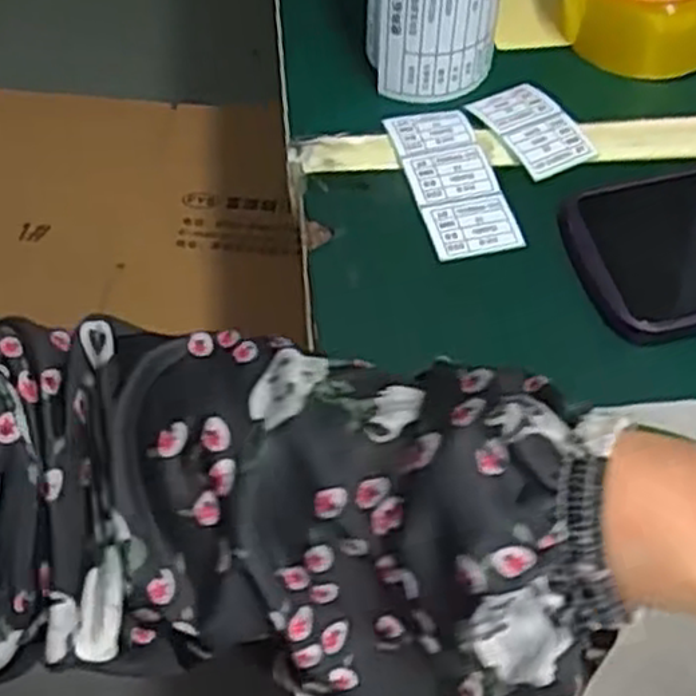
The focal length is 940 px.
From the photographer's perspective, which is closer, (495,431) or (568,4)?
(495,431)

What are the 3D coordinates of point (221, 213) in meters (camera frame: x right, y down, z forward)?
(-0.102, -0.111, 0.770)

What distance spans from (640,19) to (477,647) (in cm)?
35.5

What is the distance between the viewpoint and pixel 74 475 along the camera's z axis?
250mm

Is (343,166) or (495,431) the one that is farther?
(343,166)

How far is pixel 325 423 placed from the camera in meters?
0.24

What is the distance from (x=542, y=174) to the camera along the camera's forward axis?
17.37 inches

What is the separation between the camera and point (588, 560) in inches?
8.09

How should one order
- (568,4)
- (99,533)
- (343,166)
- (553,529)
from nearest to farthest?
(553,529) → (99,533) → (343,166) → (568,4)

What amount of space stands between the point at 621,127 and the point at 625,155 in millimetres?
17

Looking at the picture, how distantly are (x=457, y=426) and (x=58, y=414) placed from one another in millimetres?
106

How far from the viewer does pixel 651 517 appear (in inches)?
7.84

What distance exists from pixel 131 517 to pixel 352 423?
0.06 m

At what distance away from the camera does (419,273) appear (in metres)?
0.41

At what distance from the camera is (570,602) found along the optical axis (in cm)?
21.7

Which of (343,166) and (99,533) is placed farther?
(343,166)

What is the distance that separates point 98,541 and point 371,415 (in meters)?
0.08

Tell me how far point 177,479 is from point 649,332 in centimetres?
21.9

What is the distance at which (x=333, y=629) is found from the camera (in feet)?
0.84

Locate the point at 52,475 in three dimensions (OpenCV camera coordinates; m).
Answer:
(-0.073, 0.031, 0.245)

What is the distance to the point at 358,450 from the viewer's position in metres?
0.23

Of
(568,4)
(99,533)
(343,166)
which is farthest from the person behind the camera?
(568,4)

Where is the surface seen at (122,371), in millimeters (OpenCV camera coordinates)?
(-61, 6, 262)
